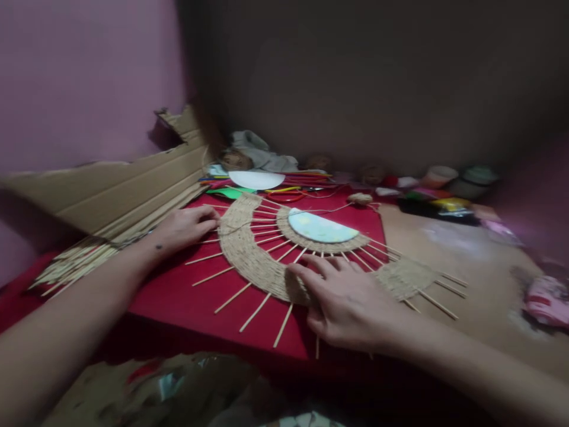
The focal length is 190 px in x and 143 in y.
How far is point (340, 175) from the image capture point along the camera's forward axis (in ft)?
1.818

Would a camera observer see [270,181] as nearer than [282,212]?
No

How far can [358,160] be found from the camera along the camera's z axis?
0.609m

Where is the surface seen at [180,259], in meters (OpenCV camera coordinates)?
(-0.152, 0.090, 0.281)

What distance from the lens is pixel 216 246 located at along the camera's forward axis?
1.000 ft

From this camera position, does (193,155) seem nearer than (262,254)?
No

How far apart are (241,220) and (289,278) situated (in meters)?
0.160

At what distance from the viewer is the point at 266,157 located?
1.640 ft

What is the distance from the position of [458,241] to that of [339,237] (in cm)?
23.7

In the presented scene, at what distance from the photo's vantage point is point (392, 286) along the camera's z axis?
25.6 centimetres

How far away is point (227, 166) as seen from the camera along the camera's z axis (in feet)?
1.527

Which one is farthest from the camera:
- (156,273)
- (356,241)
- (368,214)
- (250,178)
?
(250,178)

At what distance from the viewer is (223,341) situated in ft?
0.681

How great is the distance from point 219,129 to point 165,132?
17.4 centimetres

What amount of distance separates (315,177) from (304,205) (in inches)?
5.46

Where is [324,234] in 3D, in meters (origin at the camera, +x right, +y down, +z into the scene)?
(0.070, 0.047, 0.323)

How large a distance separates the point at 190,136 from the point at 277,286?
42.9cm

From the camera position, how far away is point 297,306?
0.231 metres

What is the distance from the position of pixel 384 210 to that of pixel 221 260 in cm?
36.2

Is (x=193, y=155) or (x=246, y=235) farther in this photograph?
(x=193, y=155)

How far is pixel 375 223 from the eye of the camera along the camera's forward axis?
383 millimetres

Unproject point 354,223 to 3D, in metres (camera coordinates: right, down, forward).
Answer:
(0.143, 0.028, 0.379)

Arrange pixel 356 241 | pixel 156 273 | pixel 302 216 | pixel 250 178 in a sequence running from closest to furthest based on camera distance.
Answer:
1. pixel 156 273
2. pixel 356 241
3. pixel 302 216
4. pixel 250 178
